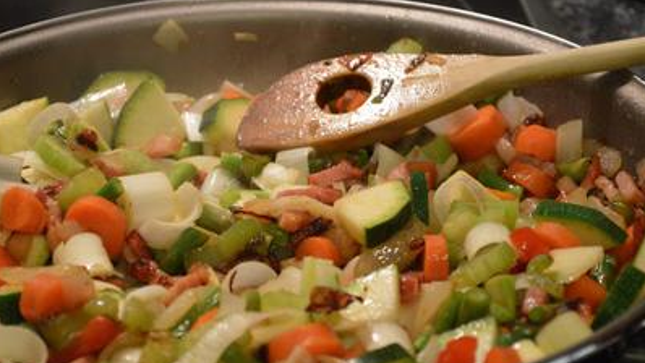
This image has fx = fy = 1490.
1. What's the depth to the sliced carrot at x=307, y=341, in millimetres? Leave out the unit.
521
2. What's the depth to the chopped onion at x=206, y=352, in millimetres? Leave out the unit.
517
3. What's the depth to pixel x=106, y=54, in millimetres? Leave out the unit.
729
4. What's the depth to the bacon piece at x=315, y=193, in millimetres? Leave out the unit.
624
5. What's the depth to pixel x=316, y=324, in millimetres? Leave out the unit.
531
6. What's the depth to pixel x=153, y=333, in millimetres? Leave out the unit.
540
